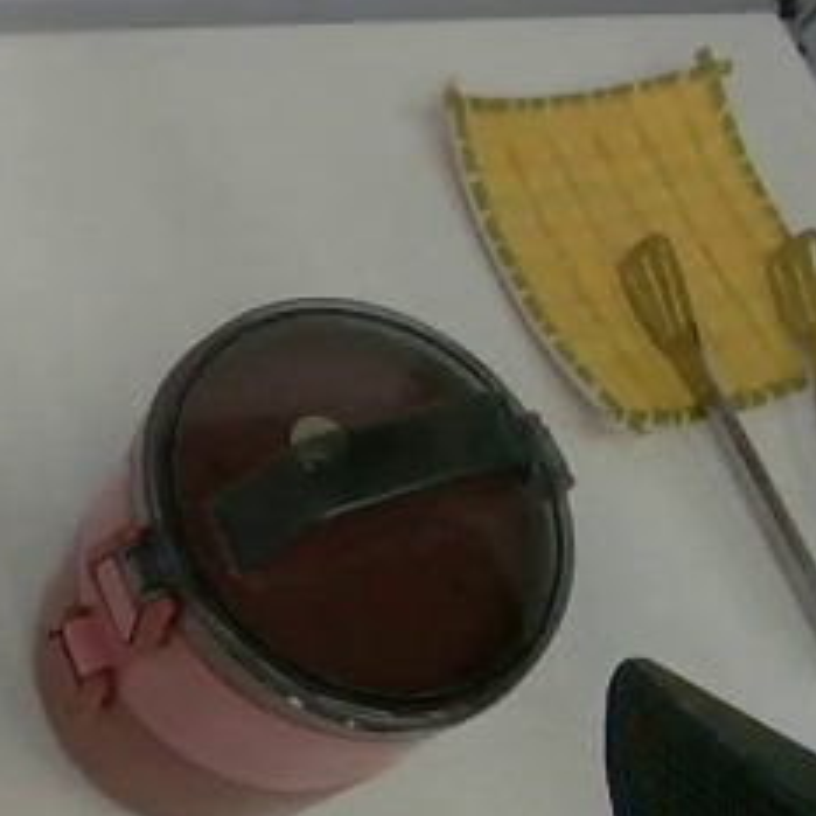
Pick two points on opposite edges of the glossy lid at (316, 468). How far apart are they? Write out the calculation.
Real span ≈ 14.0 cm
Edges: (196, 349), (521, 673)
Span in pixels = √((521 − 196)² + (673 − 349)²) = 459 px
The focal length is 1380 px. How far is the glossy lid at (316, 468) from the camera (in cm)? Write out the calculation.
Depth = focal length × real span / span in pixels = 1380 × 14.0 / 459 = 42.1 cm
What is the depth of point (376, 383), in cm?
43.6
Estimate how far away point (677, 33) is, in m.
0.867
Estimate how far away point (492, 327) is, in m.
0.707
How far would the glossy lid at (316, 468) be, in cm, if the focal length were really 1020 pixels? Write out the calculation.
Depth = focal length × real span / span in pixels = 1020 × 14.0 / 459 = 31.1 cm
